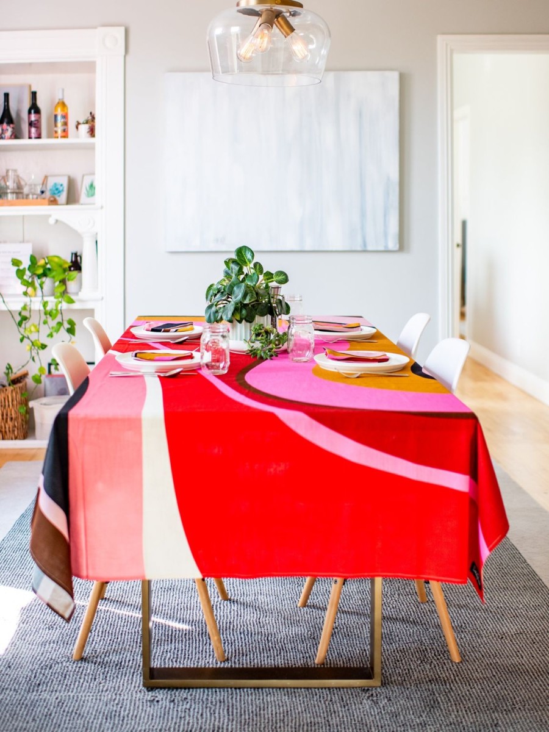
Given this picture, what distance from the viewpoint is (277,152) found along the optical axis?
4422 millimetres

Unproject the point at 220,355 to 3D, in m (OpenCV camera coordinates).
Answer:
(-0.15, -0.03, 2.16)

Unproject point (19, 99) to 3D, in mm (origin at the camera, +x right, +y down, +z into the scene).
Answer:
(-1483, -1551, 4664)

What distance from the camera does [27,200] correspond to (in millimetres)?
4508

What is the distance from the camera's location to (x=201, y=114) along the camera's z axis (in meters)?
4.40

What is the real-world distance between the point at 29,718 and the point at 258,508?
779mm

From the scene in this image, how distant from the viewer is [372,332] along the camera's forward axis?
2971 millimetres

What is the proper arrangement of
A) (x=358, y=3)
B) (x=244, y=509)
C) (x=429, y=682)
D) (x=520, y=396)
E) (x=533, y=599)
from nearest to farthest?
(x=244, y=509) → (x=429, y=682) → (x=533, y=599) → (x=358, y=3) → (x=520, y=396)

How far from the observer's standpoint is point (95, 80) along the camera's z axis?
4680 millimetres

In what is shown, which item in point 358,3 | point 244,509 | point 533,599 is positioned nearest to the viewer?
point 244,509

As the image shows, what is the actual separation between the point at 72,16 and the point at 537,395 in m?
3.84

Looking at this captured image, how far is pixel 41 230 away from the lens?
4.83 m

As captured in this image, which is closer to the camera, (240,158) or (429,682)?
(429,682)

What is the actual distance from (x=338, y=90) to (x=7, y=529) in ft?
9.30

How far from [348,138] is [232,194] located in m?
0.71

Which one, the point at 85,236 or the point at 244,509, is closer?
the point at 244,509

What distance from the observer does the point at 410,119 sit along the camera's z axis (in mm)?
4453

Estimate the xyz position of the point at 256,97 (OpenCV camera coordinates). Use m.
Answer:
(-0.10, -1.47, 4.39)

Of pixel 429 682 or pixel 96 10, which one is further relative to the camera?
pixel 96 10

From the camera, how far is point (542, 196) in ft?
18.0

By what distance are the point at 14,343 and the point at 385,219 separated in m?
2.36

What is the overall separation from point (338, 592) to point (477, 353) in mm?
5469

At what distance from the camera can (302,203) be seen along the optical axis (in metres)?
4.46
